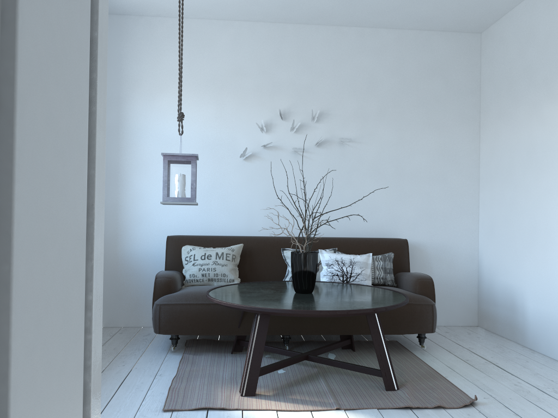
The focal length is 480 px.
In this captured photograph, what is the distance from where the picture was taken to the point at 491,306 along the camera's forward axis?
4380 millimetres

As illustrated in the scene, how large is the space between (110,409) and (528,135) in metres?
3.57

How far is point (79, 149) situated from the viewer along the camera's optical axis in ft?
2.01

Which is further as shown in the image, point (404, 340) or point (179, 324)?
point (404, 340)

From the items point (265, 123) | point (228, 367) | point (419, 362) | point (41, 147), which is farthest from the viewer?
point (265, 123)

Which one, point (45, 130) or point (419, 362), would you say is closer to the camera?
point (45, 130)

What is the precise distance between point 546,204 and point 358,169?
5.24 feet

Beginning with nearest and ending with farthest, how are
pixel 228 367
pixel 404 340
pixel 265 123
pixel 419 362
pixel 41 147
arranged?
pixel 41 147 → pixel 228 367 → pixel 419 362 → pixel 404 340 → pixel 265 123

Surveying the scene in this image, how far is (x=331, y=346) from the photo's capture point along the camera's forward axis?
11.1 feet

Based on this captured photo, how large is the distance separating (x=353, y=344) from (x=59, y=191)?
3.30m

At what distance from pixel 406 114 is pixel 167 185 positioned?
2.58m

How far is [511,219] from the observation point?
4.08 meters

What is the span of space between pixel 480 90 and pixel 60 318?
4817 millimetres

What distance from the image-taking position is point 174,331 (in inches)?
135

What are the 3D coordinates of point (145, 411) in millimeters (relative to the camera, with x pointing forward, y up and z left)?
(2434, -975, 674)

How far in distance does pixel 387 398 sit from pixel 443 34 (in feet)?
11.5

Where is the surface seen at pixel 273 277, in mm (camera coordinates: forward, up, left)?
(4144, -515, 49)

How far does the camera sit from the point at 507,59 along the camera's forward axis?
13.7 feet

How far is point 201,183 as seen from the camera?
14.4ft

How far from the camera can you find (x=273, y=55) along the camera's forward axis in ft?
14.7

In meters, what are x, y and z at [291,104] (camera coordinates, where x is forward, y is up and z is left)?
(4.48, 1.05, -0.12)

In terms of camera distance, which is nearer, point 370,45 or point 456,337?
point 456,337

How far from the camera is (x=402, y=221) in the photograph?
456 cm
